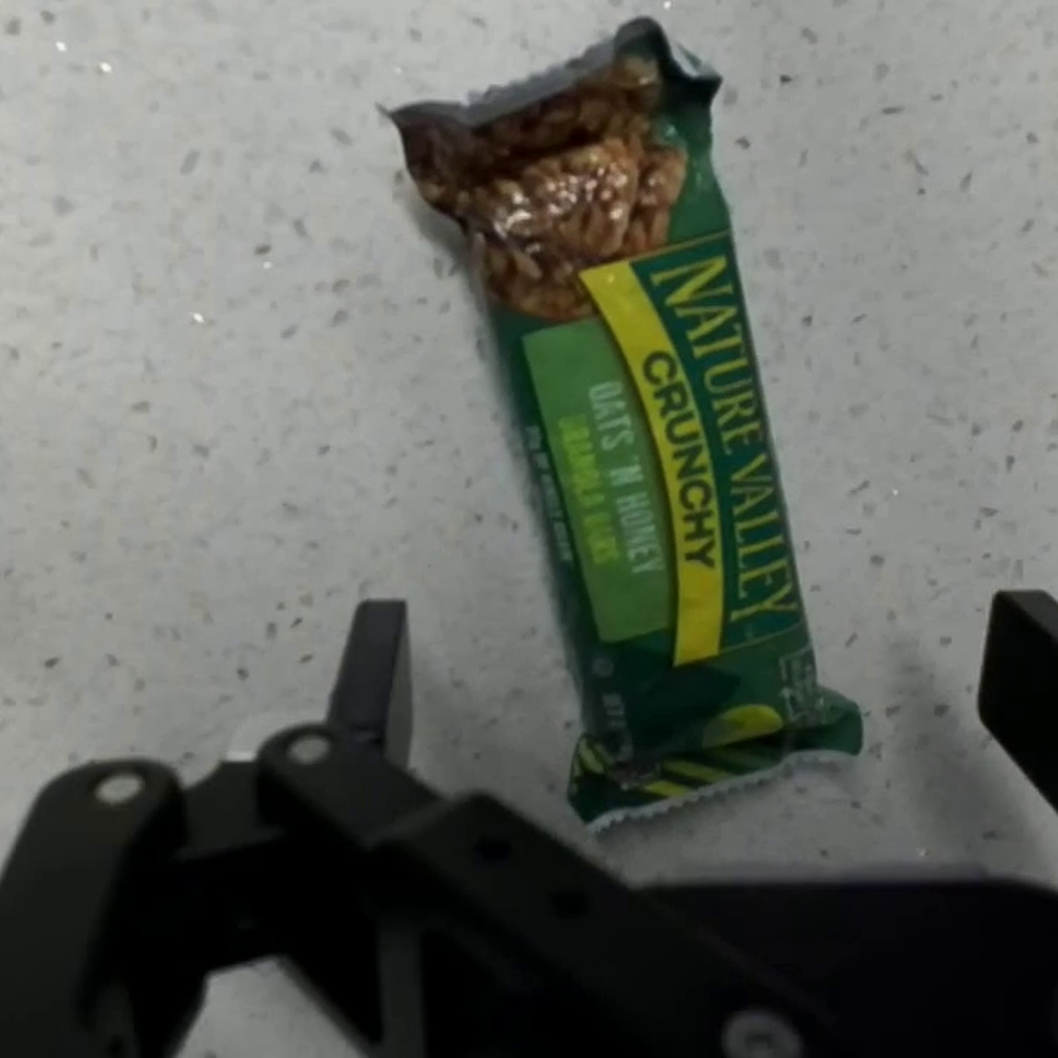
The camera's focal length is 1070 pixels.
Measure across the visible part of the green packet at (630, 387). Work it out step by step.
True size ~ 12.7 cm
Endpoints: (548, 72), (734, 785)
Size in pixels = sqrt((734 - 548)**2 + (785 - 72)**2) = 737 px
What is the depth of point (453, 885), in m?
0.09
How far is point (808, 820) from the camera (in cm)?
21.5
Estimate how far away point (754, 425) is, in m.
0.17
